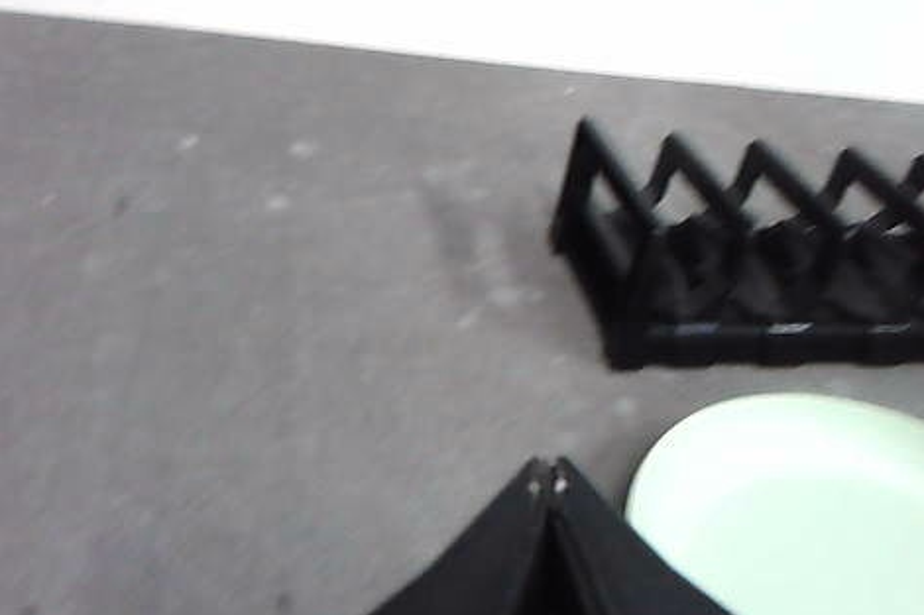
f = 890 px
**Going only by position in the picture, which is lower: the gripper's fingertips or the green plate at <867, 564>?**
the green plate at <867, 564>

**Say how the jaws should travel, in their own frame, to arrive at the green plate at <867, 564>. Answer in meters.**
right: 0.123 meters, down: 0.142 meters, forward: 0.174 meters

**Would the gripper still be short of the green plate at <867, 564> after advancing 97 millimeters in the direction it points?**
yes

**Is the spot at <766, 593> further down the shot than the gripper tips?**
yes

